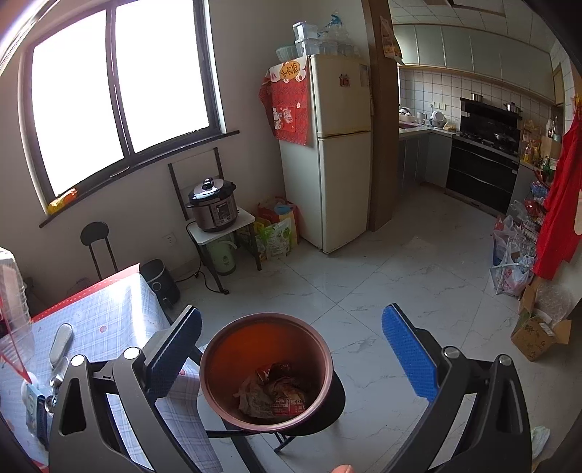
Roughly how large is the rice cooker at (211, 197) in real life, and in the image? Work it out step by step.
Physical size ≈ 32.4 cm
Opposite edges: (209, 177), (215, 232)
Size in the image = √((215 - 209)² + (232 - 177)²) = 55 px
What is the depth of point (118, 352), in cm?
35.3
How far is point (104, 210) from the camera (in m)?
1.060
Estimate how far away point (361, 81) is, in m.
1.091
